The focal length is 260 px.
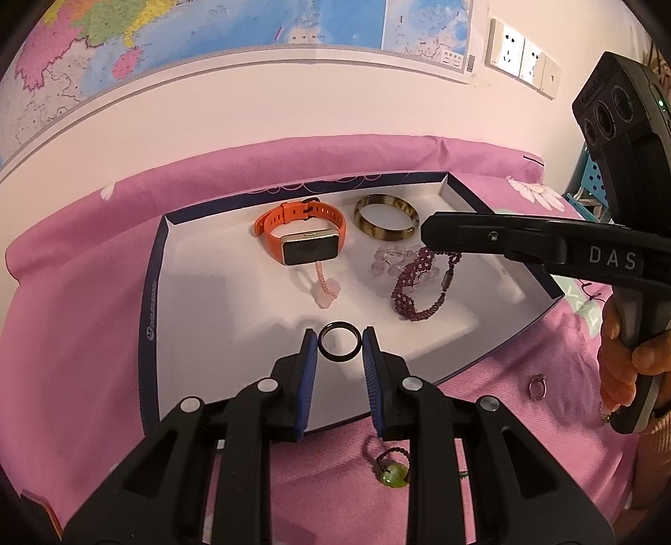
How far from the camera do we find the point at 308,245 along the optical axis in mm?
182

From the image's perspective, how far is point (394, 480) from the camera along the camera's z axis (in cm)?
9.6

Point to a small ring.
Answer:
(538, 387)

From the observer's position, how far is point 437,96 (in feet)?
0.90

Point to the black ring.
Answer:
[340,342]

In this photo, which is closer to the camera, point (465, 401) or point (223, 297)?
point (465, 401)

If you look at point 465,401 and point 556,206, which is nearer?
point 465,401

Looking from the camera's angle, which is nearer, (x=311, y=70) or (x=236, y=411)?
(x=236, y=411)

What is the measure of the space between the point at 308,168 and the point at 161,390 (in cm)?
25.6

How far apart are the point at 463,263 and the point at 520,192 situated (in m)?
0.24

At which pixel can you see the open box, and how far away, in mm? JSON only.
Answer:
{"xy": [153, 294], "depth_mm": 138}

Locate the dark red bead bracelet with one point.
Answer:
(413, 294)

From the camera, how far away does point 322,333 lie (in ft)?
0.43

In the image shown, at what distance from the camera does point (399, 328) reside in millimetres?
163

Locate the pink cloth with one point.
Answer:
(84, 356)

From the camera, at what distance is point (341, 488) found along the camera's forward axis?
97 mm

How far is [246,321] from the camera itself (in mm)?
157

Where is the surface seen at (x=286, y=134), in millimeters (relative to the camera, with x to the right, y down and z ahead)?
(-59, -154, 261)

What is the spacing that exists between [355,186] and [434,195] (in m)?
0.10

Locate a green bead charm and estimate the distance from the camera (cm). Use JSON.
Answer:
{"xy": [393, 472], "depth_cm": 9.9}

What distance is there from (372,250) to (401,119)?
0.21 meters

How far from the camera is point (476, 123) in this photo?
323mm

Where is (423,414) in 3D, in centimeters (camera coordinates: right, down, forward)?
(2.5, 4.1, 6.3)
